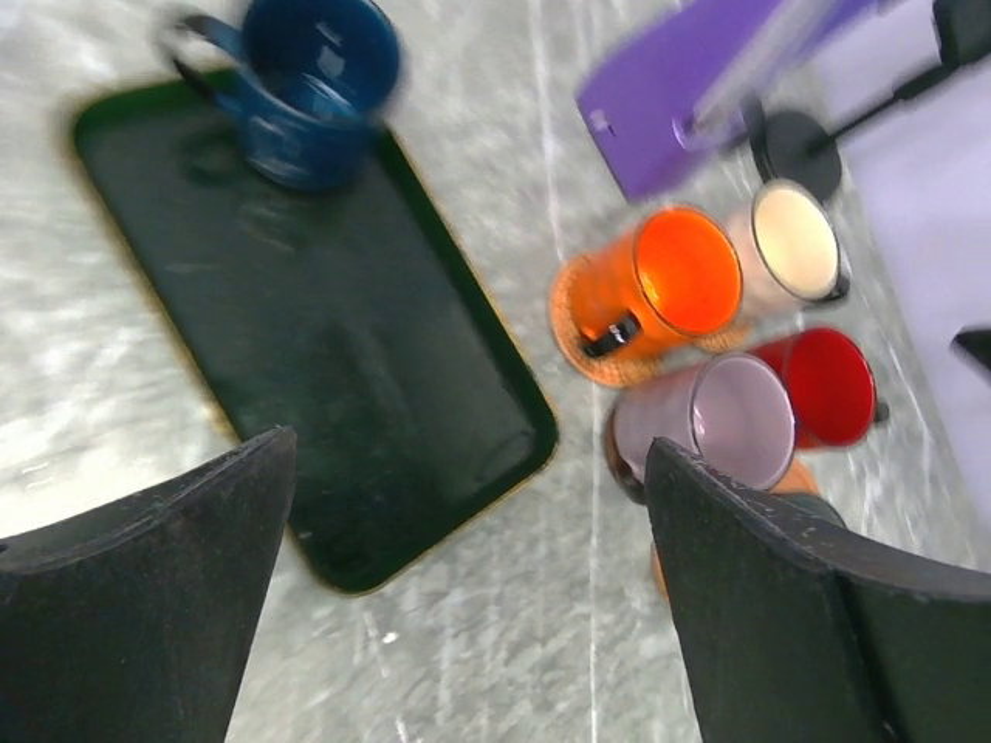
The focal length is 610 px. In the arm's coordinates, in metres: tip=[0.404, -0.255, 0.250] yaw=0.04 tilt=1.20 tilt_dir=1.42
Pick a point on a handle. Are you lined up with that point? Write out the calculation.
Handle: at (621, 332)
Spot straight below the gripper: (317, 501)
Offset right in the picture: about 0.156 m
Offset up in the picture: about 0.101 m
Picture right, in the arm's axes = (cos(yaw), sin(yaw)) = (cos(0.04), sin(0.04)) = (0.999, 0.040)
Picture up, in the arm's axes = (-sin(yaw), cos(yaw)) = (-0.040, 0.999)
Move = offset right * picture right + offset up * picture up = 0.156 * (0.999, 0.040) + 0.101 * (-0.040, 0.999) = (0.152, 0.107) m
Target = tip + move = (0.404, -0.255) + (0.152, 0.107) = (0.556, -0.148) m
Distance to move = sqrt(0.152^2 + 0.107^2) = 0.186 m
Lined up (within 0.02 m)? 0.186 >= 0.02, so no
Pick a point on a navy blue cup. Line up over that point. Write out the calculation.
Navy blue cup: at (318, 61)
Spot straight below the gripper: (317, 501)
Offset right in the picture: about -0.031 m
Offset up in the picture: about 0.257 m
Picture right, in the arm's axes = (cos(yaw), sin(yaw)) = (cos(0.04), sin(0.04)) = (0.999, 0.040)
Picture up, in the arm's axes = (-sin(yaw), cos(yaw)) = (-0.040, 0.999)
Move = offset right * picture right + offset up * picture up = -0.031 * (0.999, 0.040) + 0.257 * (-0.040, 0.999) = (-0.041, 0.256) m
Target = tip + move = (0.404, -0.255) + (-0.041, 0.256) = (0.363, 0.001) m
Distance to move = sqrt((-0.041)^2 + 0.256^2) = 0.259 m
Lined up already (within 0.02 m)? 0.259 >= 0.02, so no
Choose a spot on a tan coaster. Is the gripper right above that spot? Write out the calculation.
Tan coaster: at (610, 372)
Spot straight below the gripper: (317, 501)
Offset right in the picture: about 0.201 m
Offset up in the picture: about 0.101 m
Picture right, in the arm's axes = (cos(yaw), sin(yaw)) = (cos(0.04), sin(0.04)) = (0.999, 0.040)
Picture up, in the arm's axes = (-sin(yaw), cos(yaw)) = (-0.040, 0.999)
Move = offset right * picture right + offset up * picture up = 0.201 * (0.999, 0.040) + 0.101 * (-0.040, 0.999) = (0.197, 0.109) m
Target = tip + move = (0.404, -0.255) + (0.197, 0.109) = (0.601, -0.146) m
Distance to move = sqrt(0.197^2 + 0.109^2) = 0.225 m
Lined up (within 0.02 m)? 0.225 >= 0.02, so no
